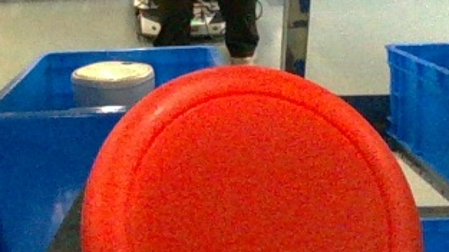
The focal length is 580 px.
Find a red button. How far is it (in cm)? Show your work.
Pixel: (251, 215)
Endpoints: (82, 219), (419, 219)
Size in pixels = 419 - 82 = 337 px
True size ≈ 3.9 cm
Depth = focal length × true size / size in pixels = 580 × 3.9 / 337 = 6.7 cm
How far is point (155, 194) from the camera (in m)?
0.064
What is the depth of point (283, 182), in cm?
6.5
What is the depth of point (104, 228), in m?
0.064
